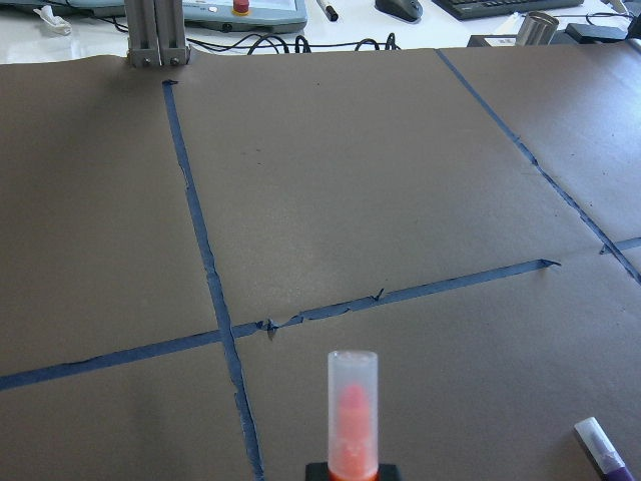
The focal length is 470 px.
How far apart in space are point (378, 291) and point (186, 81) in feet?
1.161

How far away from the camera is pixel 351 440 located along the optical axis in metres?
0.144

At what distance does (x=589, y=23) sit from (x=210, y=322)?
1250mm

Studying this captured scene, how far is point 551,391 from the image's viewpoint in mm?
361

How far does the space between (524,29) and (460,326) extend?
667mm

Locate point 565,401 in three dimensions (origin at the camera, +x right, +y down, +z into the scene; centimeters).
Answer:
(18.8, 12.2, 35.8)

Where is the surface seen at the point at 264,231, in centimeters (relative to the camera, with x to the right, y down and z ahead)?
(-5.1, -1.0, 42.6)

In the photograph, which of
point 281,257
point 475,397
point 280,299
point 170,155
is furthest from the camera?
point 170,155

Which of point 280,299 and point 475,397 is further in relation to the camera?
point 280,299

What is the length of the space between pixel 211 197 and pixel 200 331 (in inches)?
5.65

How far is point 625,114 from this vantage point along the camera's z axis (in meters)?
0.666

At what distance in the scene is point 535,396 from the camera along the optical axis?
35.7 centimetres

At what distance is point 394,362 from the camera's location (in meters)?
0.359

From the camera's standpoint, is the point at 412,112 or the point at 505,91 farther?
the point at 505,91

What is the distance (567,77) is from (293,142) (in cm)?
47.6

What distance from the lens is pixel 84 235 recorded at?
0.395m

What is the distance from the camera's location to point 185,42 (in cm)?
55.4

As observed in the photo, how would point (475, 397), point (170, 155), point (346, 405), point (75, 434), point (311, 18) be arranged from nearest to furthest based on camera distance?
point (346, 405), point (75, 434), point (475, 397), point (170, 155), point (311, 18)

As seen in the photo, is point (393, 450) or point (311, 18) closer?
point (393, 450)

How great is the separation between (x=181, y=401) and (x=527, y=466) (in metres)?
0.242

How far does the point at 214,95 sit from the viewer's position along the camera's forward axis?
1.807 feet

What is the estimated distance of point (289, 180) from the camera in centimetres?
47.5

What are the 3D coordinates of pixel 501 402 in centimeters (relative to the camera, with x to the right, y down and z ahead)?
(13.5, 12.0, 35.0)
